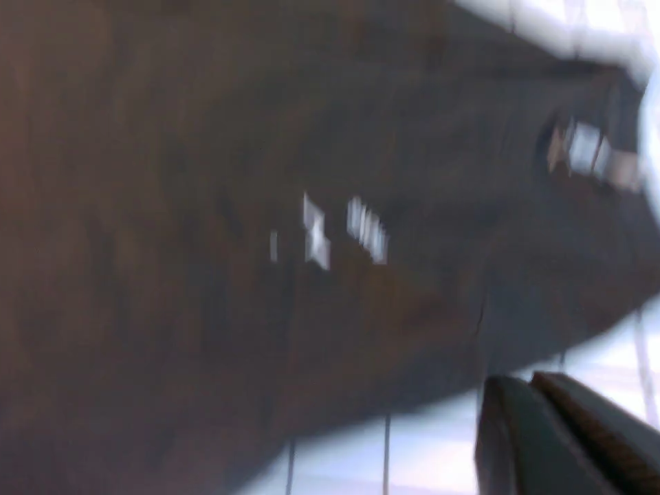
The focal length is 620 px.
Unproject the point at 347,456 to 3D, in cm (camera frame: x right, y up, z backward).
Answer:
(0.9, -10.8, -32.2)

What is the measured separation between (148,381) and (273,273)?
0.093 meters

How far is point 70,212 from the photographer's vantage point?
14.66 inches

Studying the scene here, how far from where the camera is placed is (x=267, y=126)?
0.418 metres

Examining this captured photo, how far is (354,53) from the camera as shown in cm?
46.1

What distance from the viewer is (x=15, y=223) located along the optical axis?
0.366 metres

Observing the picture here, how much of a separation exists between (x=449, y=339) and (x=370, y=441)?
2.91 inches

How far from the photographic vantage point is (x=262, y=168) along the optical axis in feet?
1.317

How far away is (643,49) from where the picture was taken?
0.487 meters

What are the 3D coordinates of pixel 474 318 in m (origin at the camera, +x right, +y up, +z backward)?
(0.083, -0.041, -0.363)

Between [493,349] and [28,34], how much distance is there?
38.1 centimetres

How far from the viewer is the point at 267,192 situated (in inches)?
15.45

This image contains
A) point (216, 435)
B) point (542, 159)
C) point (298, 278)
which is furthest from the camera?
point (542, 159)

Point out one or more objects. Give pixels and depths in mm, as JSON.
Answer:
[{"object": "shirt", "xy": [122, 241], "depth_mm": 366}]

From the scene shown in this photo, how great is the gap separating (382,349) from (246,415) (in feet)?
0.273

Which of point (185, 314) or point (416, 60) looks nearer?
point (185, 314)

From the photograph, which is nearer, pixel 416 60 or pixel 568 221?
pixel 568 221

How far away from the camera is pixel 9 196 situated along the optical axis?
1.227ft
